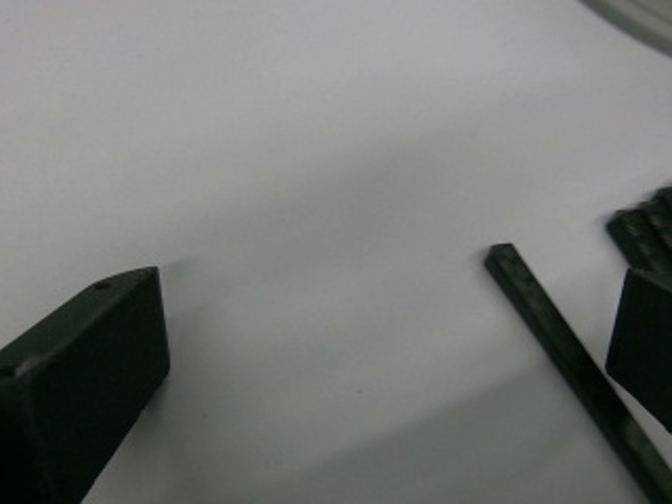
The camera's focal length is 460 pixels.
what's the real distance the single black chopstick at pixel (574, 368) to the spot at (334, 99)
[inches] Tell me briefly.
~3.3in
what's the real distance the spot at (225, 465) to the spot at (127, 74)
[inches] Tell me briefly.
~3.9in
what's the real distance the spot at (156, 223) to the spot at (582, 484)
[inches] Tell me briefly.
~4.2in
